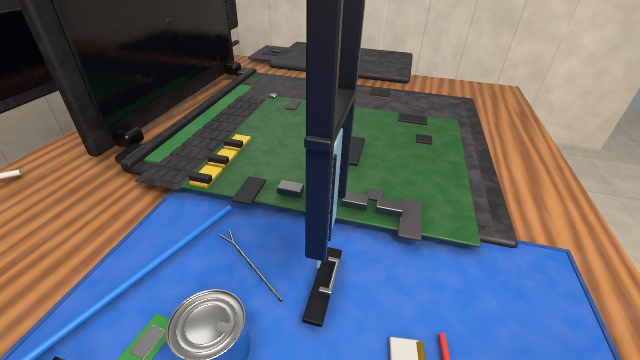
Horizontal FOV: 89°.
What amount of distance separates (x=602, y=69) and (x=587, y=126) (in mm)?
431

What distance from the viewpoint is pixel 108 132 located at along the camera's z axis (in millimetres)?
936

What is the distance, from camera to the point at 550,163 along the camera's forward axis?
3.386 ft

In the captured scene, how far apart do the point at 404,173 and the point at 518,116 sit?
0.744 meters

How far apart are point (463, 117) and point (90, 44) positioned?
3.890 feet

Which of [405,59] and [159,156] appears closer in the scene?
[159,156]

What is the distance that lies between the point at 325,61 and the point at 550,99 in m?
2.779

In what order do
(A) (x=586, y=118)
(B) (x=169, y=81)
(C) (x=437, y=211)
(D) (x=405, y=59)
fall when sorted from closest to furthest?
(C) (x=437, y=211), (B) (x=169, y=81), (D) (x=405, y=59), (A) (x=586, y=118)

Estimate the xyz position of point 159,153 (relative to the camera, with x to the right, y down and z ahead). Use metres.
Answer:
(-0.463, -0.076, 0.939)

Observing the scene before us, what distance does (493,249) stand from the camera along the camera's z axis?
714 mm

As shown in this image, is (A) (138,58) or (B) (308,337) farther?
(A) (138,58)

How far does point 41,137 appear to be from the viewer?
5.540 feet

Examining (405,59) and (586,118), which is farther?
(586,118)

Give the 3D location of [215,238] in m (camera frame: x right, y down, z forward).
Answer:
(-0.230, 0.129, 0.715)

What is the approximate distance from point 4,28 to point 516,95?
1947 millimetres

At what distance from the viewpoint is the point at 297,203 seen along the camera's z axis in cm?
77.7

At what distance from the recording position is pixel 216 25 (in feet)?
4.422

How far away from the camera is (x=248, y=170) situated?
880 mm

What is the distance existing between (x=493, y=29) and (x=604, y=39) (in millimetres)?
687

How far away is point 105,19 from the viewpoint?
2.800ft

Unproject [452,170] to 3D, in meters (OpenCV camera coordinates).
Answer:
(0.370, -0.027, 0.910)

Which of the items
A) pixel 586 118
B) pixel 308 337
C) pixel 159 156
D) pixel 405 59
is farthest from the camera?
pixel 586 118

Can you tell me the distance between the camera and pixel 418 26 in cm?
237.1
